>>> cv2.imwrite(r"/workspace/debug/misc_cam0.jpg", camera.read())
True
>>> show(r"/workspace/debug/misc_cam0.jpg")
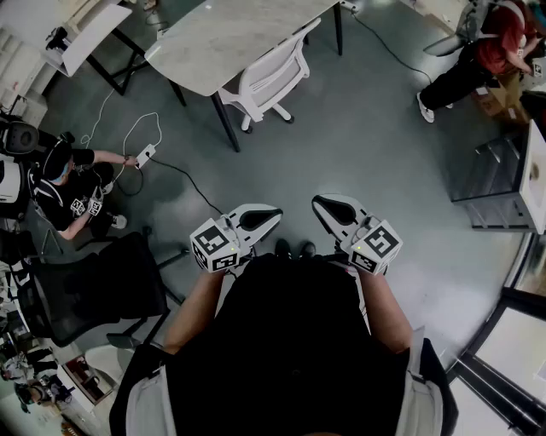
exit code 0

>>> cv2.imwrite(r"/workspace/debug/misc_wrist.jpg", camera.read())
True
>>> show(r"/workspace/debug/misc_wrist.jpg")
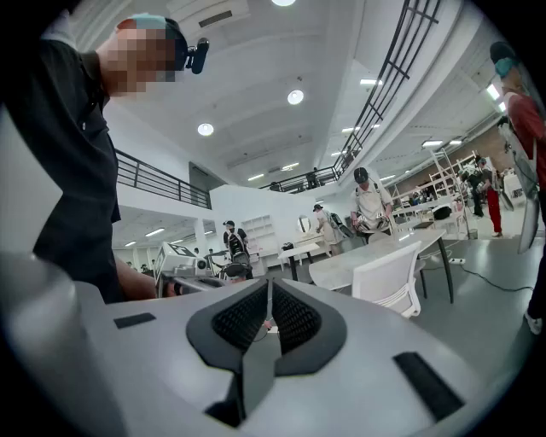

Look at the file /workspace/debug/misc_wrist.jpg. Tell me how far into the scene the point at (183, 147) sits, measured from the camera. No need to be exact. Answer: ~395 centimeters
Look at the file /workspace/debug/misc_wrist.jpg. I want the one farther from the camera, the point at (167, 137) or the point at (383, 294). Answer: The point at (167, 137)
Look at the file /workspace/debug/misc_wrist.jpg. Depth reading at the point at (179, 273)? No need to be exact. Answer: ~19 centimeters
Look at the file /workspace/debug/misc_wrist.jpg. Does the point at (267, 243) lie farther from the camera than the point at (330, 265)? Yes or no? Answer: Yes
